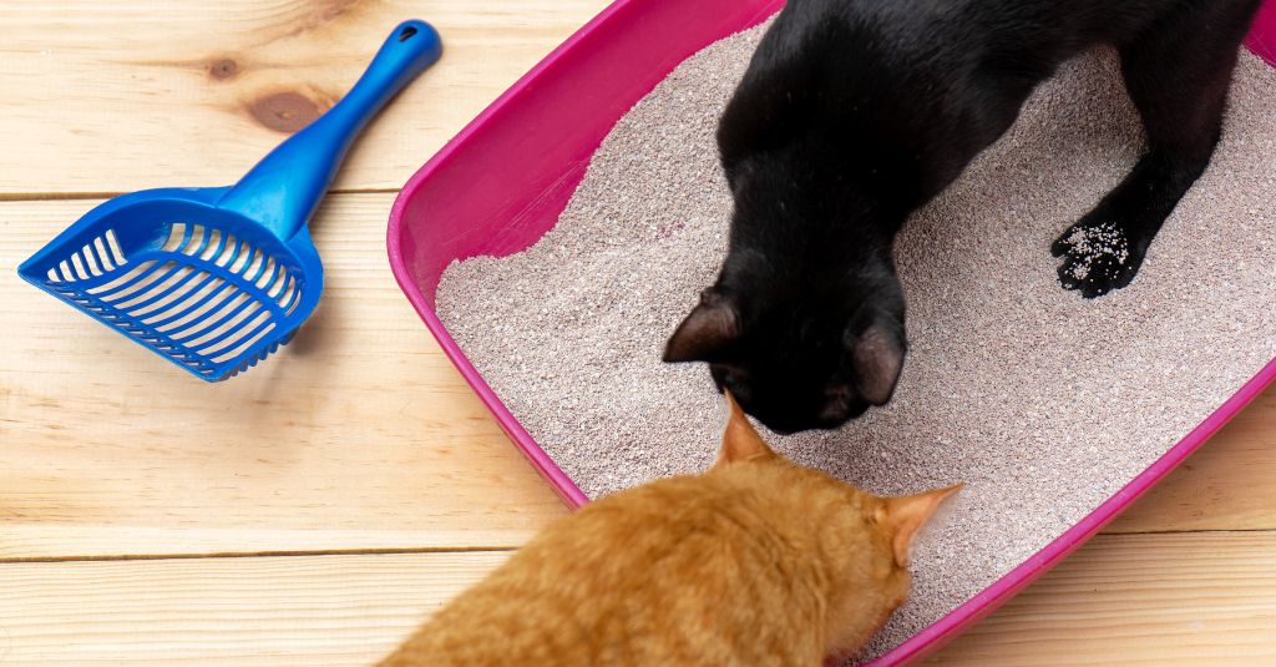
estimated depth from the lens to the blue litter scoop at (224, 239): 88.9 centimeters
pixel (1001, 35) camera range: 78.1 centimeters
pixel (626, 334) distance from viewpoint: 87.0 centimeters
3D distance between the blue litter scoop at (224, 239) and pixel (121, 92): 12.3 centimeters
